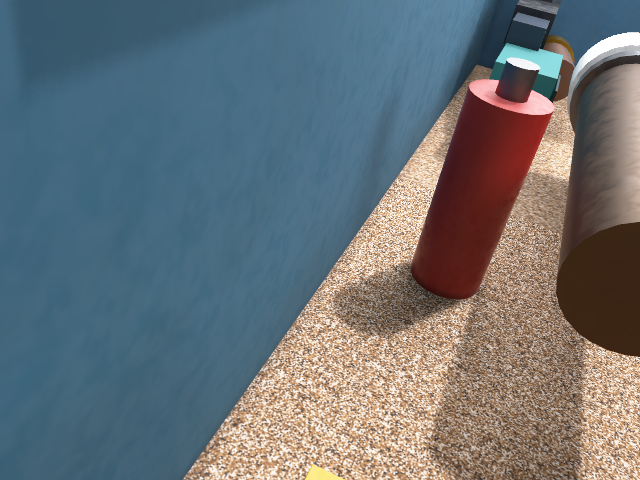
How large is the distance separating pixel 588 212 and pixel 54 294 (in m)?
1.28

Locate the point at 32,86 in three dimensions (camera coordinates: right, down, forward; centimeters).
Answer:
(-25.8, -13.8, 53.1)

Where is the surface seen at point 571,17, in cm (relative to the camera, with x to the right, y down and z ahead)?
(172.0, -152.2, 404.0)

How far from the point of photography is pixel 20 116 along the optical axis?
530 mm

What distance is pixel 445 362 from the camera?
1.81 metres

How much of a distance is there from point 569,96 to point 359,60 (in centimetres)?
161.6

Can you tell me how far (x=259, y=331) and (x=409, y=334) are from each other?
0.58 meters

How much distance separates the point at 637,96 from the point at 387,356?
4.175 feet

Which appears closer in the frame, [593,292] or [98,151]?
[98,151]

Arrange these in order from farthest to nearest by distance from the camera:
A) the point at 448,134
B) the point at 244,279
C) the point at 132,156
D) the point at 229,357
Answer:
the point at 448,134, the point at 229,357, the point at 244,279, the point at 132,156

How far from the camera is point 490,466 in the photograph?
1.53 metres

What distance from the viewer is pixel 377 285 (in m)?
2.06

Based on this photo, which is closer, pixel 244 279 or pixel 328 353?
pixel 244 279

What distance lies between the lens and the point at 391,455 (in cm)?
150.3

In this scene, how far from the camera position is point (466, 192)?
6.047 ft

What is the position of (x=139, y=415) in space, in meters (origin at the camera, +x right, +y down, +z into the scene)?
(-0.307, 0.298, 1.004)

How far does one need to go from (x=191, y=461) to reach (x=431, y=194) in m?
1.68

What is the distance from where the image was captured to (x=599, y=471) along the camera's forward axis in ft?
5.15

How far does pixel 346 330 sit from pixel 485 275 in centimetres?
67.0

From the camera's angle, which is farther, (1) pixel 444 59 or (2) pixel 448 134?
(2) pixel 448 134

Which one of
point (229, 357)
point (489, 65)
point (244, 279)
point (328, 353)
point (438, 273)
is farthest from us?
point (489, 65)

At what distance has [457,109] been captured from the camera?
359.3 centimetres

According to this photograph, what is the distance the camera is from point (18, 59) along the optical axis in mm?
506
